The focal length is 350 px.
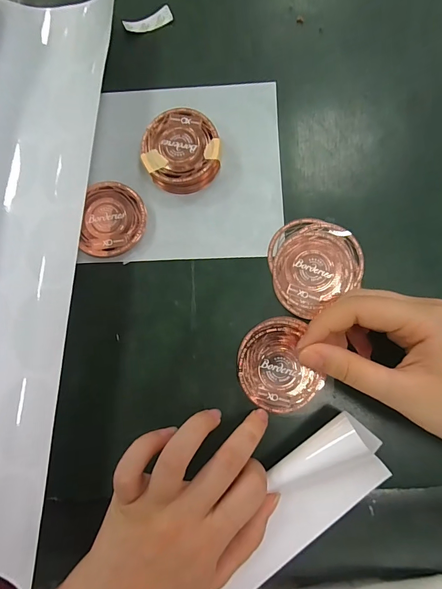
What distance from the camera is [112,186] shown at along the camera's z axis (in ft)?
0.907

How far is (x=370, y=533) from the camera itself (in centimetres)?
25.2

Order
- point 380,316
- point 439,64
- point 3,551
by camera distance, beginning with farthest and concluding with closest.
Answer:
point 439,64 > point 3,551 > point 380,316

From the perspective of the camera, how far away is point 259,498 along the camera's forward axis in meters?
0.207

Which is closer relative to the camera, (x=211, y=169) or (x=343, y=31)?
(x=211, y=169)

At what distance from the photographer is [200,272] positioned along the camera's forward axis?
27.1 centimetres

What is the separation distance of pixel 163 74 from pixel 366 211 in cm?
21.2

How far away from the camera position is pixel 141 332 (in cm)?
26.4

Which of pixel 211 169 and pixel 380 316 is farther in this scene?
pixel 211 169

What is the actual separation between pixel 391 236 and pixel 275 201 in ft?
0.318

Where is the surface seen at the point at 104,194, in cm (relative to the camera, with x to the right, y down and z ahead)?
(-9.2, -7.9, 27.4)

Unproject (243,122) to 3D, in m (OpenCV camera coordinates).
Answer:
(0.019, -0.145, 0.292)

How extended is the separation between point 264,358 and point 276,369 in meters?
0.011

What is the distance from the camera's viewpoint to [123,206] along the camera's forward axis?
0.897 feet

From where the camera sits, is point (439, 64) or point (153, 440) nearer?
point (153, 440)

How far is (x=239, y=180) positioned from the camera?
28.4 cm

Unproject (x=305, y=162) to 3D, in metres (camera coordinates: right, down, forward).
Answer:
(0.070, -0.110, 0.288)

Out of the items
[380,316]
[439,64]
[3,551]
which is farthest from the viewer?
[439,64]

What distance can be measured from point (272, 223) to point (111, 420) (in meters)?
0.192

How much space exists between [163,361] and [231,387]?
2.12 inches

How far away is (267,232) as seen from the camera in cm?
27.7

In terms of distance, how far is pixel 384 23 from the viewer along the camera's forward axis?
1.004 feet

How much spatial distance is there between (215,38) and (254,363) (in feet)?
0.950
